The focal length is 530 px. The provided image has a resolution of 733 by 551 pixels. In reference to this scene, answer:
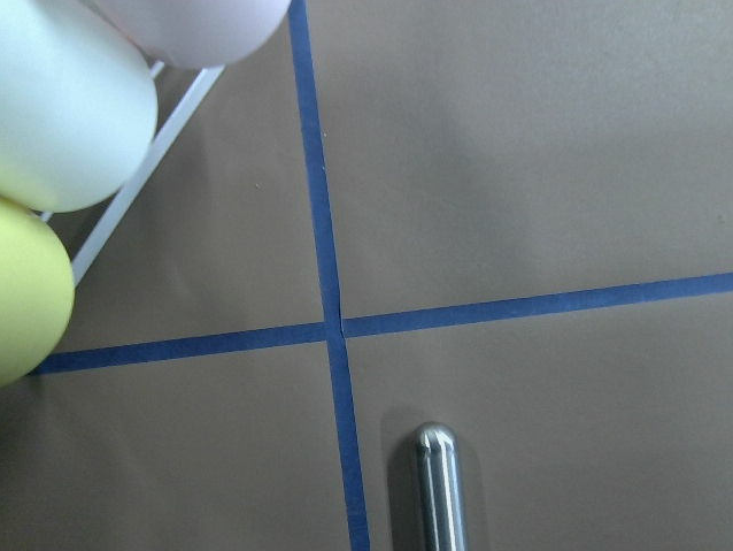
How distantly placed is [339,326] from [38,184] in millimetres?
148

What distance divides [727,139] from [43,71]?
1.012 ft

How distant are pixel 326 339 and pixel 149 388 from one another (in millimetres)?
94

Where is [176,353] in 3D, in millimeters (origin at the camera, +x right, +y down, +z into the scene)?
(-98, 40, 275)

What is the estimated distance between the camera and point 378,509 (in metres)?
0.270

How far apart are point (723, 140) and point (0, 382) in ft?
1.134

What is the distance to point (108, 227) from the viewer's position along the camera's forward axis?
27.3cm

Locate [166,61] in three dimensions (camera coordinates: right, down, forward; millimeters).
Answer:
(-77, -83, 207)

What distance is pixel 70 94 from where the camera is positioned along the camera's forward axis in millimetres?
158

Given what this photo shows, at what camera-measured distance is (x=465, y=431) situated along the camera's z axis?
272mm

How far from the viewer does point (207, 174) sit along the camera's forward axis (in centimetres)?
27.9

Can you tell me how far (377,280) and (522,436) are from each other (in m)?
0.109

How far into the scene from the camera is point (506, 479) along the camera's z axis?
27.1 cm

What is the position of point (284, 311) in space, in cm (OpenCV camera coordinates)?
(-4.2, 1.8, 27.6)

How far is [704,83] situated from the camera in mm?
280

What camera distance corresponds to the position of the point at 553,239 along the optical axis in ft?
0.908

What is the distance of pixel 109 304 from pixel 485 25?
0.244m

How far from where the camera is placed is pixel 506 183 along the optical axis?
27.8 cm
